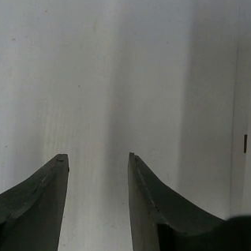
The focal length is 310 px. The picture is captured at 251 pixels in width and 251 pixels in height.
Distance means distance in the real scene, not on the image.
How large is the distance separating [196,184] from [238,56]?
0.159 metres

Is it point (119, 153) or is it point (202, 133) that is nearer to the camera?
point (119, 153)

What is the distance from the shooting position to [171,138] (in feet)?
1.094

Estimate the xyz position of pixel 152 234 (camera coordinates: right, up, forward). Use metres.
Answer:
(0.006, -0.025, 0.070)

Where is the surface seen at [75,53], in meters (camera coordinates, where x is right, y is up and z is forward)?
(-0.048, 0.069, 0.295)

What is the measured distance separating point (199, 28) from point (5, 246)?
339 mm

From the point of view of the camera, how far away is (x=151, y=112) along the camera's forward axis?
325 mm

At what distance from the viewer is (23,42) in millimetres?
276

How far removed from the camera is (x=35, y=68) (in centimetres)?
28.0

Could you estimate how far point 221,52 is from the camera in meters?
0.365

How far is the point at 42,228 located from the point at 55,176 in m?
0.025

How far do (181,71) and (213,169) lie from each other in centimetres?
11.6

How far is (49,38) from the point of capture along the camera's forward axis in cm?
28.6

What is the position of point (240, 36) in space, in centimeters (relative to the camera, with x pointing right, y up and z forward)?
(13.7, 10.6, 37.7)

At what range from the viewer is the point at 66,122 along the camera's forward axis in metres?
0.289

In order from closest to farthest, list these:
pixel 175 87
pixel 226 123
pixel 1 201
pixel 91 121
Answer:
1. pixel 1 201
2. pixel 91 121
3. pixel 175 87
4. pixel 226 123

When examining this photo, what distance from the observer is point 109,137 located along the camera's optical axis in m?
0.306

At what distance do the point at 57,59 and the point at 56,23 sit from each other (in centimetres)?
3.5

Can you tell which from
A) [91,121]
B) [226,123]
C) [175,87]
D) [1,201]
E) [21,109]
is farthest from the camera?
[226,123]

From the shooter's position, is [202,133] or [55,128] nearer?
[55,128]

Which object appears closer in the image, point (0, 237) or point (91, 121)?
point (0, 237)

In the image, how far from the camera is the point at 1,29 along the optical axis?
0.269 metres

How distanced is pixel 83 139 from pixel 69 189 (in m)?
0.049
